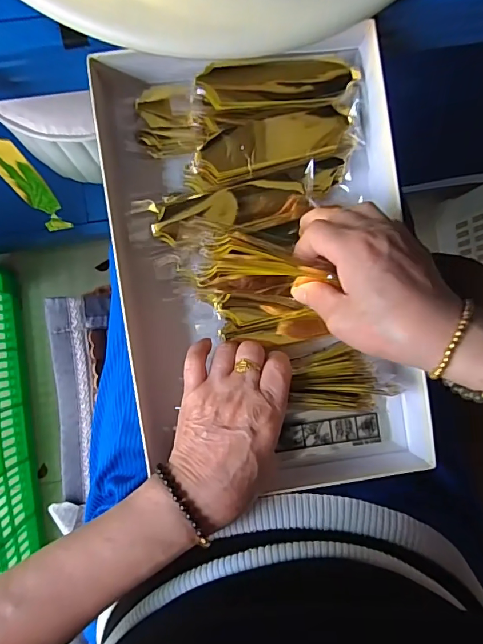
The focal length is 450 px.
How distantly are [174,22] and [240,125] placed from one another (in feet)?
0.26

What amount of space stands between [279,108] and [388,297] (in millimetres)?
182

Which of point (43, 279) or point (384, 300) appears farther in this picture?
point (43, 279)

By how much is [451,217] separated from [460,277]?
1.806ft

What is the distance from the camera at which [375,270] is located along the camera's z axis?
256mm

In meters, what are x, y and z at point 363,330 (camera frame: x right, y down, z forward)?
(0.070, 0.005, 0.261)

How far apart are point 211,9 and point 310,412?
0.29 metres

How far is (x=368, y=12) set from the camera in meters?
0.30

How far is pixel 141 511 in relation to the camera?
279mm

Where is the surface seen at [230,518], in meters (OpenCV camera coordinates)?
(-0.007, 0.126, 0.284)

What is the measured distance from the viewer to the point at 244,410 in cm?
29.6

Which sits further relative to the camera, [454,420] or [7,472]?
[7,472]

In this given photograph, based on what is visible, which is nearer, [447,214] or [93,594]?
[93,594]

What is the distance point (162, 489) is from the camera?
0.28 meters

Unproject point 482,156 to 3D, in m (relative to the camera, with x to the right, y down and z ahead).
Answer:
(0.345, -0.237, 0.663)

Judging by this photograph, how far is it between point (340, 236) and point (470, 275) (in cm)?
27.4

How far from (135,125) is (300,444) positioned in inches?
11.24

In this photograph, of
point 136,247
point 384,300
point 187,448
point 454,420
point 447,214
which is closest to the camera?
point 384,300

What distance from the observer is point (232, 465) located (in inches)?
11.30

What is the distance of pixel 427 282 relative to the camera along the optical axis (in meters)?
0.26

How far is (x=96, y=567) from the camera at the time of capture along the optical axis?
0.26m

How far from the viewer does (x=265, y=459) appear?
29.4 centimetres

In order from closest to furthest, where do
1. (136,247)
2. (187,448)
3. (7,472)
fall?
1. (187,448)
2. (136,247)
3. (7,472)
